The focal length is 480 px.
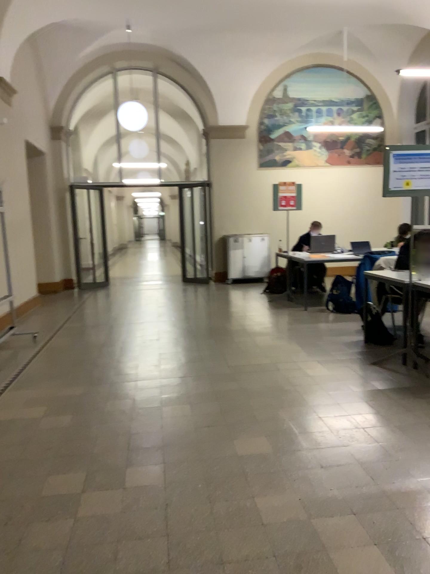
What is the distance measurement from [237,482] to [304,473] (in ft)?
1.12

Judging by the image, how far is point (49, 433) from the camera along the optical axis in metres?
2.95

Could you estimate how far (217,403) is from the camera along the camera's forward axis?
331cm

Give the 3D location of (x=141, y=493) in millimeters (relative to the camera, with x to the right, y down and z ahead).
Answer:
(-344, 1002, 2254)

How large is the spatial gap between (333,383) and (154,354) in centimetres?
172

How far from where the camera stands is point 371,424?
9.56 ft

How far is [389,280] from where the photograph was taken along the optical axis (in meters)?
4.28

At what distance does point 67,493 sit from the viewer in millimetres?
2285

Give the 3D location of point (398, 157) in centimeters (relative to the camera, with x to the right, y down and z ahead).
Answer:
(146, -98, 379)

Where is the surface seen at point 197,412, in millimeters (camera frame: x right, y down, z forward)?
(-113, 874, 3170)

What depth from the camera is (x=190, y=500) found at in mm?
2178

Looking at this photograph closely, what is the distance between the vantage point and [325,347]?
4.61 metres

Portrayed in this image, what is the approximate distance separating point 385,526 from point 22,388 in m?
2.85

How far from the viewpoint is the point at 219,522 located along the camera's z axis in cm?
200

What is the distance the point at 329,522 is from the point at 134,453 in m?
1.14

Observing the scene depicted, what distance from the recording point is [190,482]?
233 cm

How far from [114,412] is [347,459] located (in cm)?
155
